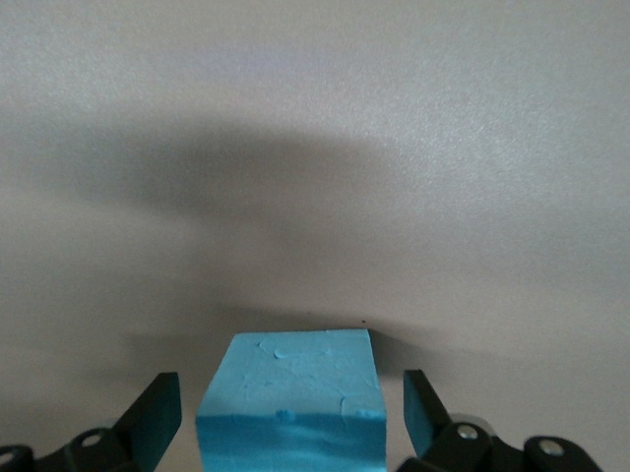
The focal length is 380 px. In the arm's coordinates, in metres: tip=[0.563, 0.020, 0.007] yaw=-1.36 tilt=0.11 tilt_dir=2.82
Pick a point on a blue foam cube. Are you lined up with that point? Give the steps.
Blue foam cube: pixel (290, 413)
Where the gripper would land: (292, 376)
Error right in the picture ≈ 0.005 m
Error up in the picture ≈ 0.017 m, ignoring height (the point only appears below the landing spot because of the viewpoint)
Picture right, in the arm's axes = (cos(yaw), sin(yaw)) = (cos(-1.36), sin(-1.36)) = (0.209, -0.978)
Picture up, in the arm's axes = (-sin(yaw), cos(yaw)) = (0.978, 0.209)
Move = error right * picture right + error up * picture up = 0.005 * (0.209, -0.978) + 0.017 * (0.978, 0.209) = (0.018, -0.001) m
New position = tip + move = (0.563, 0.020) + (0.018, -0.001) = (0.581, 0.019) m
Distance to move = sqrt(0.018^2 + (-0.001)^2) = 0.018 m
Lined up (within 0.02 m)? 0.018 < 0.02, so yes
